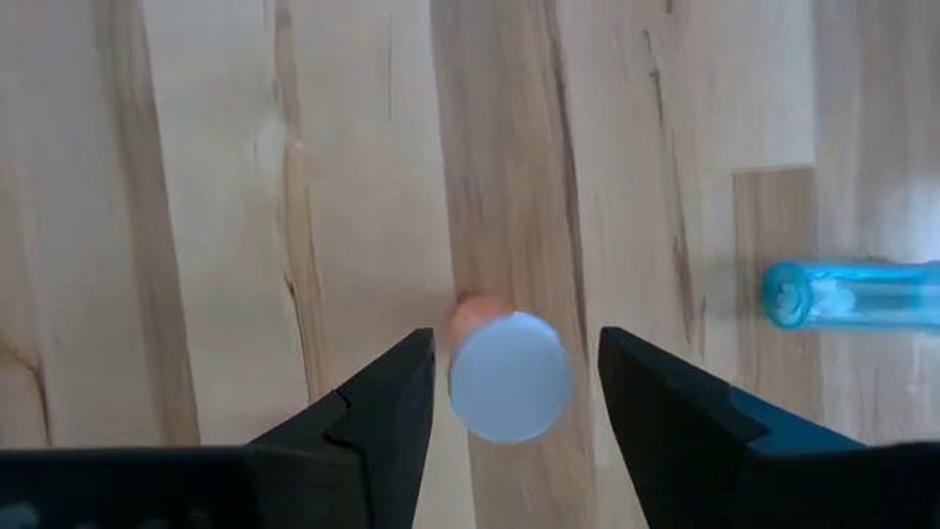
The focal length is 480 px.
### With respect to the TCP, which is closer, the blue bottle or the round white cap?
round white cap

